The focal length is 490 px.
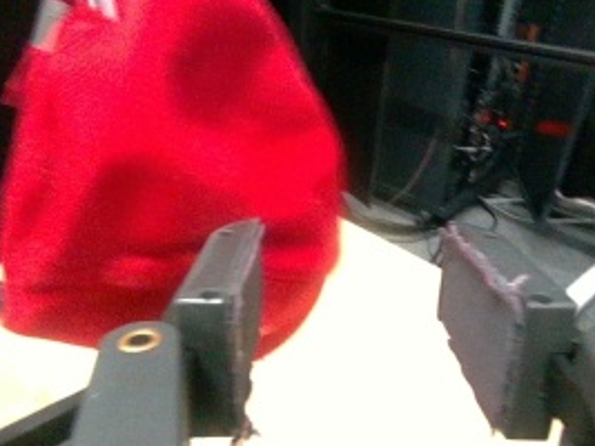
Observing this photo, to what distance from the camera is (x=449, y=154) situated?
1.759 meters

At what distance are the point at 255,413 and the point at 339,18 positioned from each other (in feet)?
4.321

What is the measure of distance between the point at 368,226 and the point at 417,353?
136.0 cm

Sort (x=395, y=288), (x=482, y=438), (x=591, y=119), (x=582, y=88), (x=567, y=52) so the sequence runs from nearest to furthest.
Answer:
(x=482, y=438) < (x=395, y=288) < (x=567, y=52) < (x=582, y=88) < (x=591, y=119)

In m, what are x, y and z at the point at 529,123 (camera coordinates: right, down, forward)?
(0.959, -0.409, 1.995)

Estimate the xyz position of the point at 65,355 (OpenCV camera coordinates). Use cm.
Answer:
(-24.1, 13.8, 50.1)

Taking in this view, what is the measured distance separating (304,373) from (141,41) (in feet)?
1.356

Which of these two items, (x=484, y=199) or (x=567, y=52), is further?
(x=484, y=199)

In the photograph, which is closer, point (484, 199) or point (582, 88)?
point (582, 88)

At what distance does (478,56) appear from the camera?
1784mm

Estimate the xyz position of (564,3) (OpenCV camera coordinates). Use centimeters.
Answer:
(99.1, -81.3, 179.3)

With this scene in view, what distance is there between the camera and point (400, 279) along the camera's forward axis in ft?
2.060

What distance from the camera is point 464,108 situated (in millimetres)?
1748

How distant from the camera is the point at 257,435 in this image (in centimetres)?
42.2

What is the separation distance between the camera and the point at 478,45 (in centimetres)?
117.3

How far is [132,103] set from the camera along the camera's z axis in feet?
0.422

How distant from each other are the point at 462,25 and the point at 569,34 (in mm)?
462

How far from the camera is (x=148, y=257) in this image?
0.141 metres

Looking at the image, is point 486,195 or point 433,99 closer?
point 433,99

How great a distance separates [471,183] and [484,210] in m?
0.147

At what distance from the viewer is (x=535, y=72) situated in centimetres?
192.7

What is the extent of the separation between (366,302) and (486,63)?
1555 millimetres

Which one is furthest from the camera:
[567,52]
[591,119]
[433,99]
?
[591,119]
